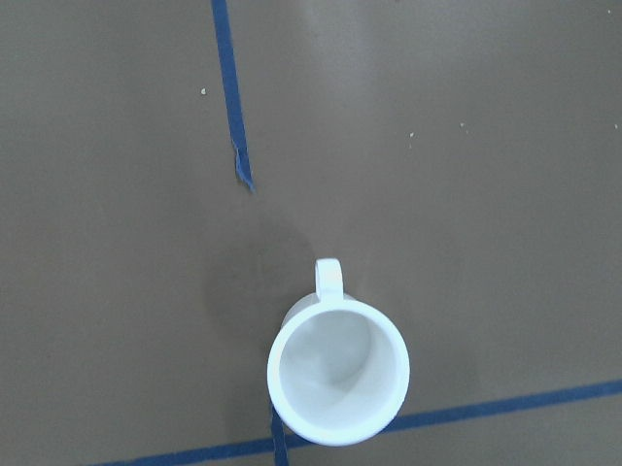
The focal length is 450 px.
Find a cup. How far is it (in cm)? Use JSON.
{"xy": [337, 359], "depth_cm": 30.2}
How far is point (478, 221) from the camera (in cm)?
31.4
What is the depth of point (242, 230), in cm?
30.6
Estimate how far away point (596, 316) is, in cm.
32.0
